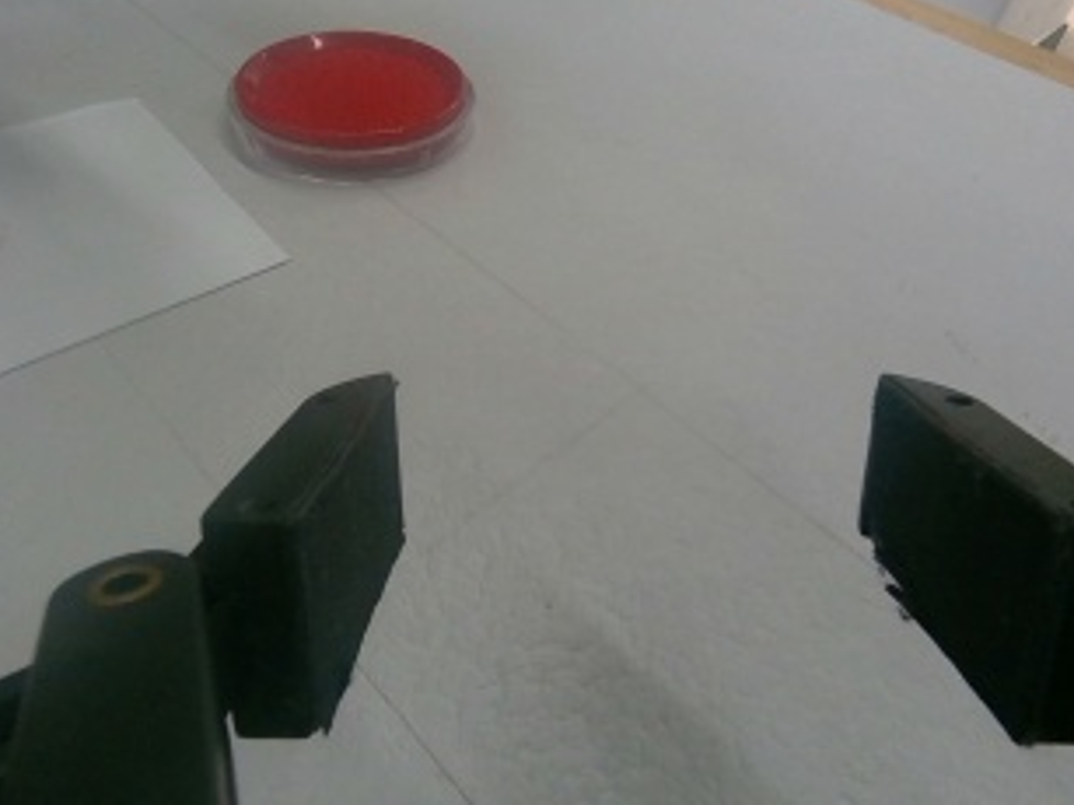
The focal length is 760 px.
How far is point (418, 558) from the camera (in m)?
0.155
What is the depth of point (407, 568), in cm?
15.3
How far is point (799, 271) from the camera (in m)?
0.233
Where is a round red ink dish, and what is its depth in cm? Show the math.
Position in the image: (351, 99)
Edge pixels: (232, 106), (470, 106)
Span in pixels = 470 - 232 = 238 px
Actual span ≈ 7.5 cm
Distance from the camera = focal length × actual span / span in pixels = 760 × 7.5 / 238 = 23.9 cm
